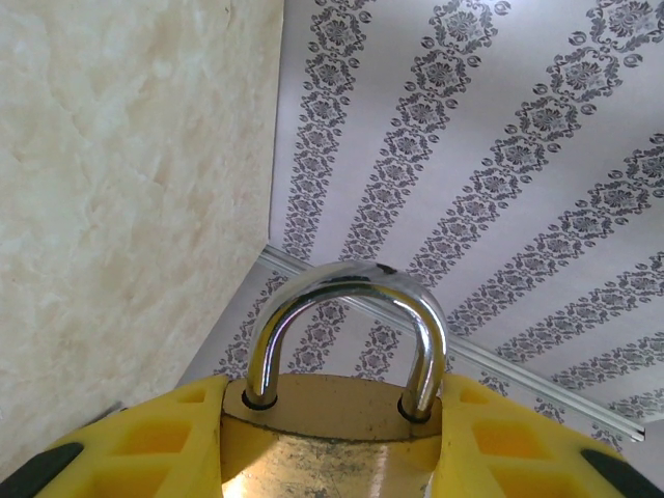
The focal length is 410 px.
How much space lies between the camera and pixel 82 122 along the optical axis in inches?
10.86

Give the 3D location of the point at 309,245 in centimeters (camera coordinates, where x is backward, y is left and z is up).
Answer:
(-90.4, 3.4, 1.6)

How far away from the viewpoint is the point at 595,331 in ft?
2.39

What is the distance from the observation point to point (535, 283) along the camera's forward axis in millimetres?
696

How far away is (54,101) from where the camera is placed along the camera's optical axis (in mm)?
248

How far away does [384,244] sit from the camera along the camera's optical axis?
0.79 metres

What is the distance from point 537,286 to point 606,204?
214 mm

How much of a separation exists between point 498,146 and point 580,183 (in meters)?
0.11

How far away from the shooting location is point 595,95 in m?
0.43

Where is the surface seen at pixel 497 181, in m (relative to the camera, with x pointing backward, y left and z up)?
(-0.566, -0.240, 0.099)

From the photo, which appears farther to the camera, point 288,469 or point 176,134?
point 176,134

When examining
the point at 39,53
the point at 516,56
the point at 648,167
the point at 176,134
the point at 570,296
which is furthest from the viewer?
the point at 570,296

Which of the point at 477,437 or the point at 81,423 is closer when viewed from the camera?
the point at 477,437

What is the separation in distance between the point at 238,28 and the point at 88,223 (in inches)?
9.48

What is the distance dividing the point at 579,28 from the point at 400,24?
0.18 m

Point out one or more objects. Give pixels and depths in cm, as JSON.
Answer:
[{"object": "brass padlock", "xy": [337, 441], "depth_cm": 7.4}, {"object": "steel shackle", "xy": [350, 279], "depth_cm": 7.4}]

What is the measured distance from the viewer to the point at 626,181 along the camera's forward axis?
0.49 metres

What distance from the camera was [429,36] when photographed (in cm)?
45.1
